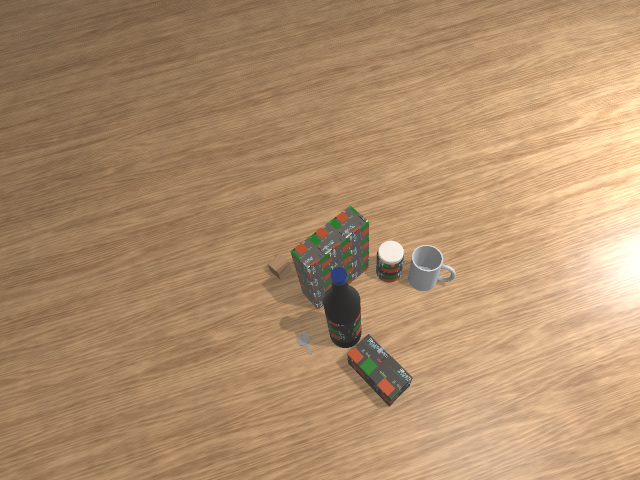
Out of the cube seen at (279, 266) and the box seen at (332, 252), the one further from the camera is the cube.
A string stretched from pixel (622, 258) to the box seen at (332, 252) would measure 74cm.
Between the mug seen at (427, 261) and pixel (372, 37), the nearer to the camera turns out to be the mug seen at (427, 261).
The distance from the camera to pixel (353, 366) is 95cm.
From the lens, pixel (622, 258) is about 105cm away.
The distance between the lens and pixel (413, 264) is 98cm.
